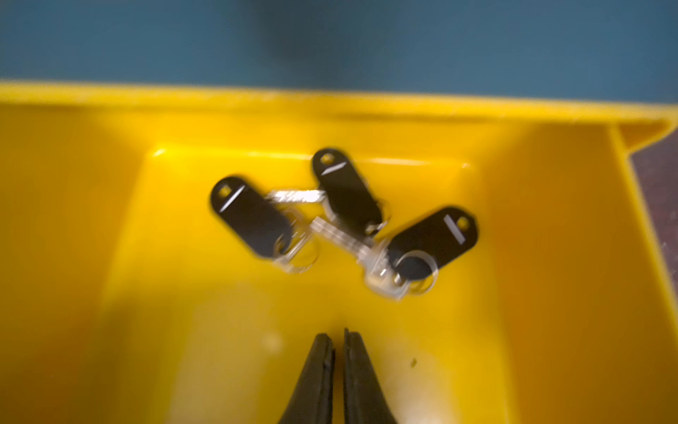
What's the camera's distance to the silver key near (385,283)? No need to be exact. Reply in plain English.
From the viewpoint of this photo, the silver key near (385,283) is 4 inches away.
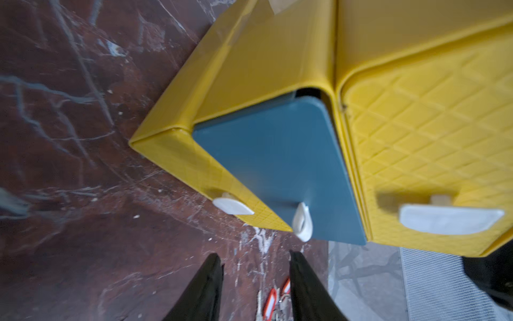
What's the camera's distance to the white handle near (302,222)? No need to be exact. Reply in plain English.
From the viewpoint of this photo, the white handle near (302,222) is 5 inches away.
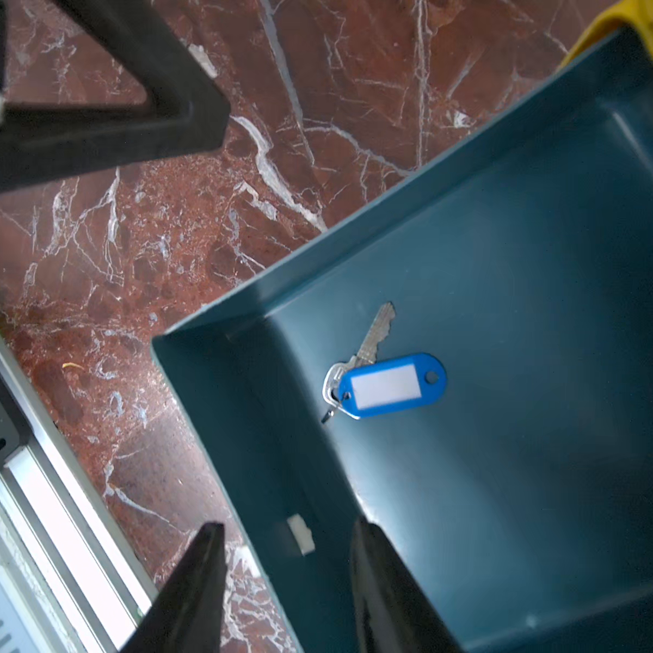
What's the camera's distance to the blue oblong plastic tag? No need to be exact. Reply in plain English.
From the viewpoint of this photo, the blue oblong plastic tag is 7 inches away.
